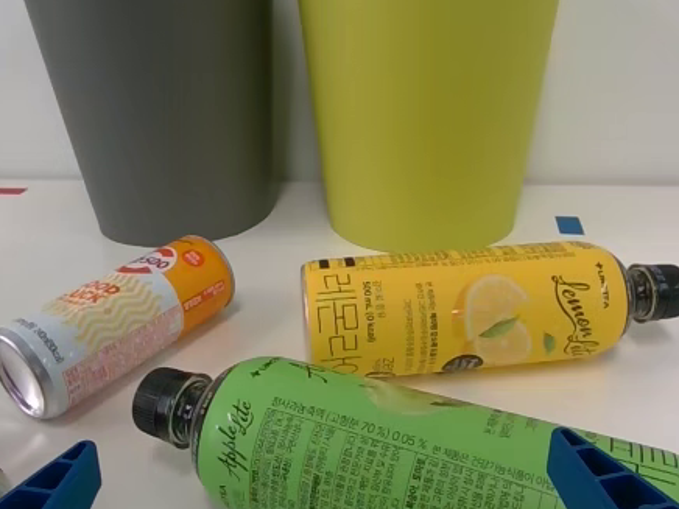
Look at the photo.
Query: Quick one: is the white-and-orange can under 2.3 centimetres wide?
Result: no
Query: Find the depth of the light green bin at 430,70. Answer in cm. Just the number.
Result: 39
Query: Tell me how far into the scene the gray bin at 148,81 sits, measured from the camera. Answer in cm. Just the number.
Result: 43
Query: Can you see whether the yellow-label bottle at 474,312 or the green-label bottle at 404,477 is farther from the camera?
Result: yellow-label bottle
